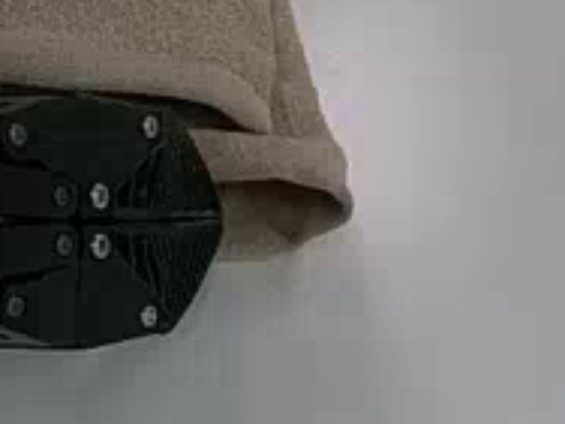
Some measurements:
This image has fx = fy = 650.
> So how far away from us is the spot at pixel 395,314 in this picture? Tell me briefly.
Depth: 216 millimetres.
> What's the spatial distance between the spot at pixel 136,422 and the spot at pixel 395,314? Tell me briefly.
Roughly 86 millimetres in a straight line.
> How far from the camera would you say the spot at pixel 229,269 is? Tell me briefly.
It's 205 millimetres away.
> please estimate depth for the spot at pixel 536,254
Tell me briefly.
258 millimetres or so.
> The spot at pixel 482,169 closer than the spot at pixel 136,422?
No
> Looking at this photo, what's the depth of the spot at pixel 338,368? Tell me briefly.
198 millimetres, roughly.
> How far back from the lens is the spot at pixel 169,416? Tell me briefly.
It's about 176 millimetres away.
